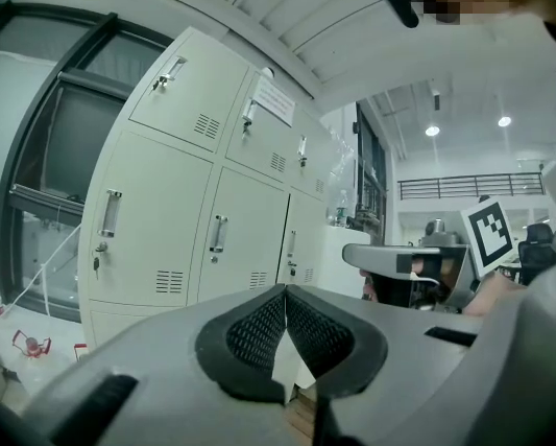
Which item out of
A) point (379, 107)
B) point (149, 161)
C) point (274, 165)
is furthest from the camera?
point (379, 107)

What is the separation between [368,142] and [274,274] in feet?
16.18

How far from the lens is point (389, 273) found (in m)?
0.13

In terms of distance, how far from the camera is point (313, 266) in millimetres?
776

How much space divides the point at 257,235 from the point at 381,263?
0.45 m

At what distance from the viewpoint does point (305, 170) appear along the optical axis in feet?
2.31

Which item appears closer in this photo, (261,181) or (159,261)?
(159,261)

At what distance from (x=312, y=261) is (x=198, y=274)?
52.8 centimetres

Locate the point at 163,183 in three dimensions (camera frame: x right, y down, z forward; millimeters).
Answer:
(-295, -95, 346)

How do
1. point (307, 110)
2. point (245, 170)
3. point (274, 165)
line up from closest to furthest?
point (245, 170) < point (274, 165) < point (307, 110)

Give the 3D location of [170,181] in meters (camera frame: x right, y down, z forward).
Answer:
(-0.281, -0.103, 0.358)

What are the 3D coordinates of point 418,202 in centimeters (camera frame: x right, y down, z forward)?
(509.6, -64.5, 448.9)

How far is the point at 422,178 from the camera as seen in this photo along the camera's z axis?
4.39 metres

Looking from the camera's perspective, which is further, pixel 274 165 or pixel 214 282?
pixel 274 165

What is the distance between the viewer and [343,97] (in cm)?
128.6

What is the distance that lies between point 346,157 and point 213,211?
41.30 inches

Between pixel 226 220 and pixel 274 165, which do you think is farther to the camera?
pixel 274 165

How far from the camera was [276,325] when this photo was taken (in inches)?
3.70

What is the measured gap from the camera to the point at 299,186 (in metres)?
0.68

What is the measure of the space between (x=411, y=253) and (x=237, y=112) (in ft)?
1.95

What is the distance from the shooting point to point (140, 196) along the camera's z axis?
0.31 meters

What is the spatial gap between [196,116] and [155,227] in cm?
33.2

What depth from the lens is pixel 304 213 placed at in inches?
27.94
